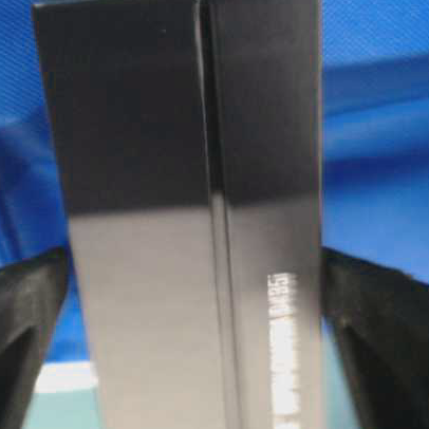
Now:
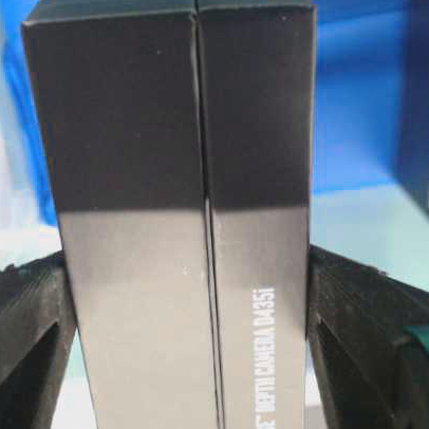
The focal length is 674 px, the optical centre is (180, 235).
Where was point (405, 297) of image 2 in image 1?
on the gripper
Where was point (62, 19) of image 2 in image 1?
moved
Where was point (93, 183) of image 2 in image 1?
moved
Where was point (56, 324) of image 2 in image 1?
on the gripper
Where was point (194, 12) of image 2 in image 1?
moved
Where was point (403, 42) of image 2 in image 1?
out of view
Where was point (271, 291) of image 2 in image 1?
moved
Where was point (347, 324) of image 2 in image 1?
on the gripper
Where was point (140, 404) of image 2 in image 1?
out of view
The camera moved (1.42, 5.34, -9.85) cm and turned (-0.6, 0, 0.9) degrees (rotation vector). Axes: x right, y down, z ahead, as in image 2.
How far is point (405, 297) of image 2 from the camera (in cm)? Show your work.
Match in image 1: it moves with the camera, so can't triangulate
Estimated depth ≈ 11.8 cm
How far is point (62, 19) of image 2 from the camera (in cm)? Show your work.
Match in image 1: it moved, so can't triangulate
Estimated depth ≈ 11.7 cm
